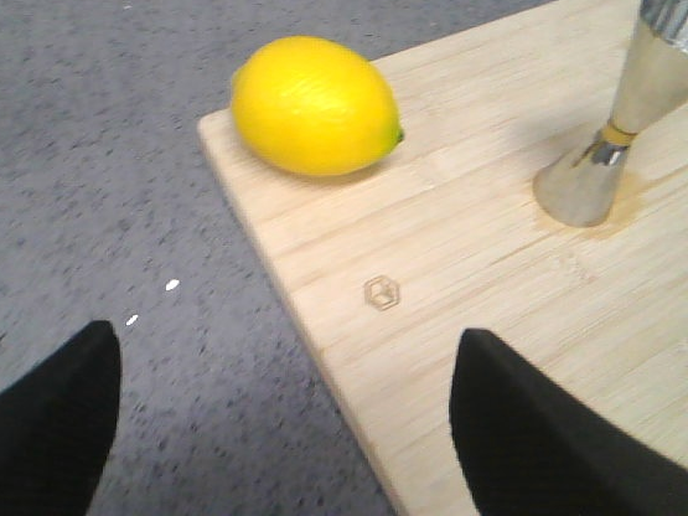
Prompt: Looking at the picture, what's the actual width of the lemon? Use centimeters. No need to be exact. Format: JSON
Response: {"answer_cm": 8}

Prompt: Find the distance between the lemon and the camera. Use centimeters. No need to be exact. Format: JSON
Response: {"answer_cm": 28}

